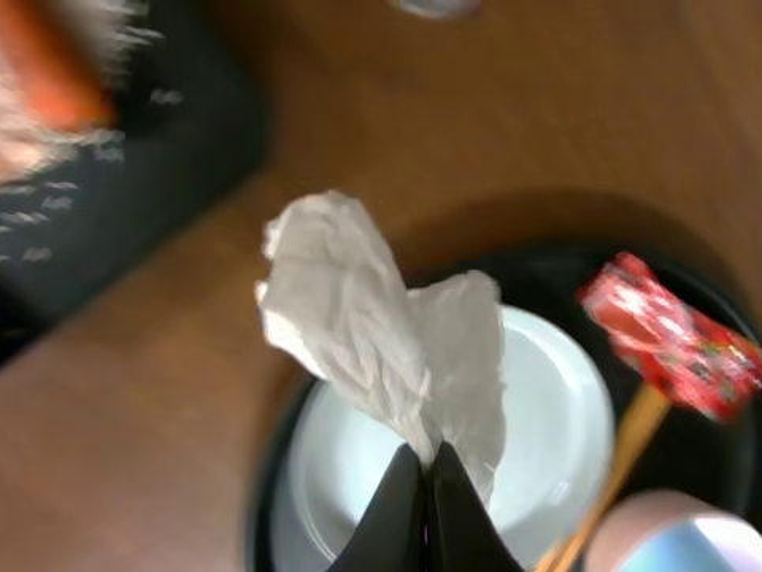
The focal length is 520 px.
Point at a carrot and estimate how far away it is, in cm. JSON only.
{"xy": [51, 64], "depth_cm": 20.7}
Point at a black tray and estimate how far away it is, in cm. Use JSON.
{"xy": [724, 463], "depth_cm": 36.4}
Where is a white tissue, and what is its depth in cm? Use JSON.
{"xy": [404, 348], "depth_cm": 10.0}
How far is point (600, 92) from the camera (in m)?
0.295
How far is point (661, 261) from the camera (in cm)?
30.4
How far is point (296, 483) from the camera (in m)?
0.293
